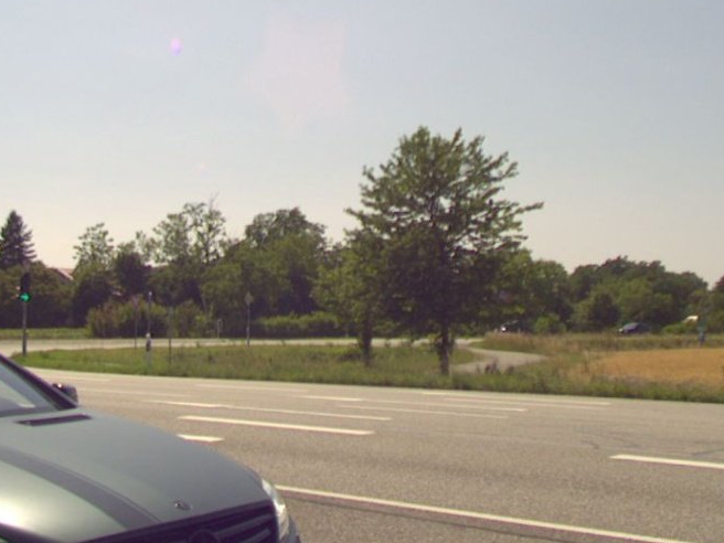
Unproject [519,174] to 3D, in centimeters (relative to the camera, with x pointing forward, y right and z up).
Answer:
(3426, 464, 284)

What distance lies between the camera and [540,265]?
33.3 metres

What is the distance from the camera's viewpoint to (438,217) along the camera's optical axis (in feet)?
108

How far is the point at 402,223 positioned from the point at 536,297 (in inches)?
217

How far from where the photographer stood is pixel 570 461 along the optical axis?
389 inches

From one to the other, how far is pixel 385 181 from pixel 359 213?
1.27 meters

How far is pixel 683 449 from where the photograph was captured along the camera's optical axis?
11.0m

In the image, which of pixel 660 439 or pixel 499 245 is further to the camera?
pixel 499 245

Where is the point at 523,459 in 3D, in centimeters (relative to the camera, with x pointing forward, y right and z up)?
(1017, 143, -165)

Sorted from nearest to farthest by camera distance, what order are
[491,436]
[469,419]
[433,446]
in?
[433,446], [491,436], [469,419]

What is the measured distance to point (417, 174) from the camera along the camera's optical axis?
33.4 meters

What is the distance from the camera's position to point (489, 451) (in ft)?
35.0

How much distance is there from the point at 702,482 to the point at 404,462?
247 cm

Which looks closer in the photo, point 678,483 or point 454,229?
point 678,483

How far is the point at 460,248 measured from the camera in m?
33.2

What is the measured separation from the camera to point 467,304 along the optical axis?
1292 inches

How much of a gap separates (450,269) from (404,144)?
4.00 m

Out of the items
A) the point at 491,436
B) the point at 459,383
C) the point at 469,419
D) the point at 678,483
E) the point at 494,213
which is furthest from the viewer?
the point at 494,213

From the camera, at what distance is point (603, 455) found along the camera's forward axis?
406 inches

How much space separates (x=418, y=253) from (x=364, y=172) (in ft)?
9.66

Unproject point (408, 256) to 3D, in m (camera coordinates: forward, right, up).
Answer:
(31.59, 1.25, 0.42)

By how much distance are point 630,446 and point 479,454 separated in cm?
169

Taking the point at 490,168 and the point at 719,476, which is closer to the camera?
the point at 719,476
